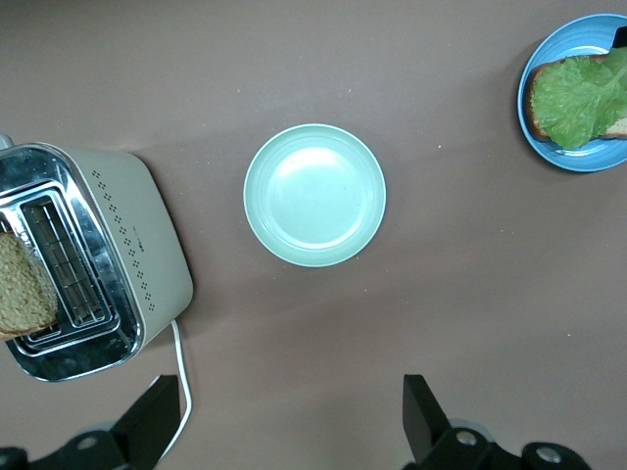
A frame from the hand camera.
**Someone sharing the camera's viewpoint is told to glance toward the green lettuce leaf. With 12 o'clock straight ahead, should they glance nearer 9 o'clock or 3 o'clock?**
3 o'clock

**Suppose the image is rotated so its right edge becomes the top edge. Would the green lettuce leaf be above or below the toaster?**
above

